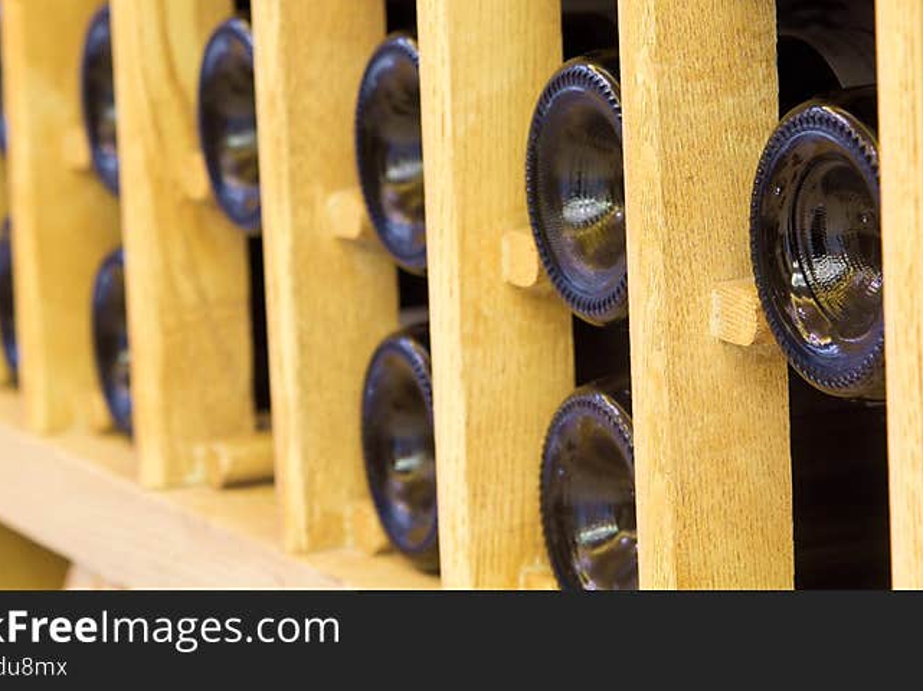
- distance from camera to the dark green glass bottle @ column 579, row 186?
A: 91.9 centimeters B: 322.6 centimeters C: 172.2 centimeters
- A
